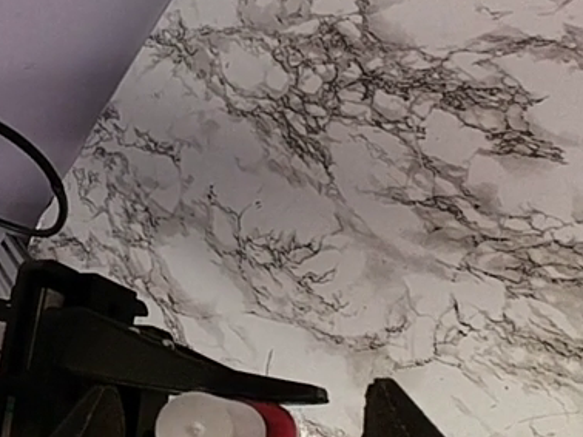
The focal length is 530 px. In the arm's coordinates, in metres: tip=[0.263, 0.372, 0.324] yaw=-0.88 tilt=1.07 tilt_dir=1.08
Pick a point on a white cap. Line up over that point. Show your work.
White cap: pixel (204, 430)
Going straight down, the gripper lands at: (492, 386)
Error right in the picture ≈ -0.021 m
Error up in the picture ≈ -0.006 m
Picture right, in the arm's axes = (cos(yaw), sin(yaw)) = (cos(-0.88), sin(-0.88)) = (0.637, -0.771)
Picture up, in the arm's axes = (-sin(yaw), cos(yaw)) = (0.771, 0.637)
Move = error right · picture right + error up · picture up = -0.021 · (0.637, -0.771) + (-0.006) · (0.771, 0.637) = (-0.018, 0.012) m
Goal = tip + move = (0.263, 0.372) + (-0.018, 0.012) = (0.245, 0.384) m
Distance to move = √((-0.018)² + 0.012²) = 0.022 m
Already lined up (within 0.02 m)? 0.022 ≥ 0.02, so no
